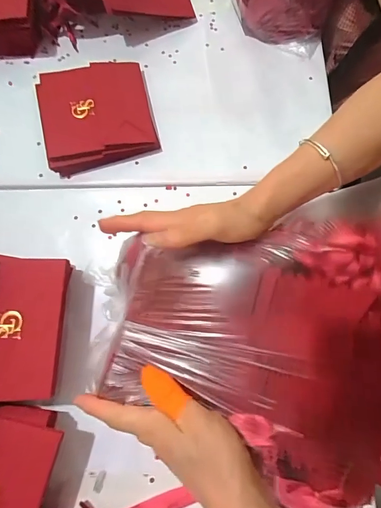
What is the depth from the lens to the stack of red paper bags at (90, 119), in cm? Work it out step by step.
Edges: (42, 131), (150, 104)
Actual span parallel to the image plane ≈ 15.6 cm
Apparent span = sqrt((150 - 42)^2 + (131 - 104)^2) = 111 px
Focal length ≈ 350 px
Depth = focal length * actual span / apparent span = 350 * 15.6 / 111 = 49.2 cm
